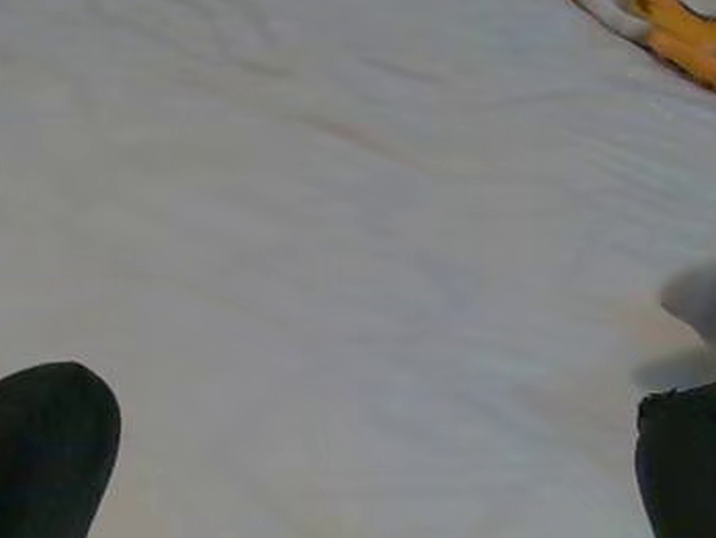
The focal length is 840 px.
I'd like the distance from the camera to the spot at pixel (62, 530). Reply in plain English. -> Close to 0.081 meters.
Is it the case that the spot at pixel (3, 449) lies farther from the camera than the spot at pixel (639, 50)? Yes or no? -> no
which is nearer, the spot at pixel (543, 119) or the spot at pixel (121, 58)
Reply in plain English. -> The spot at pixel (543, 119).
